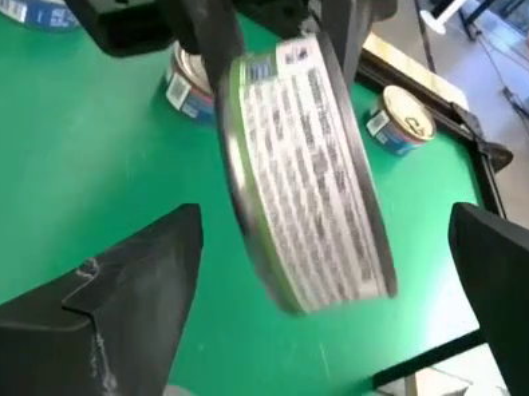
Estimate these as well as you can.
If the silver-lidded can at <301, 187> had been mistakenly moved to exactly where the blue-sided can at <399, 123> is, which way would it need to go back in the image, left or right?
left

In the camera image, which one lacks the other on its left side: the blue-sided can at <399, 123> or the silver-lidded can at <301, 187>?
the silver-lidded can

A robot ignoring depth compares the image sizes of the silver-lidded can at <301, 187> and the blue-sided can at <399, 123>. Would it overestimate or underestimate the true size of the silver-lidded can at <301, 187> relative to the blue-sided can at <399, 123>?
overestimate

To focus on the silver-lidded can at <301, 187> instead of the blue-sided can at <399, 123>, should a photographer set the lens nearer or farther?
nearer

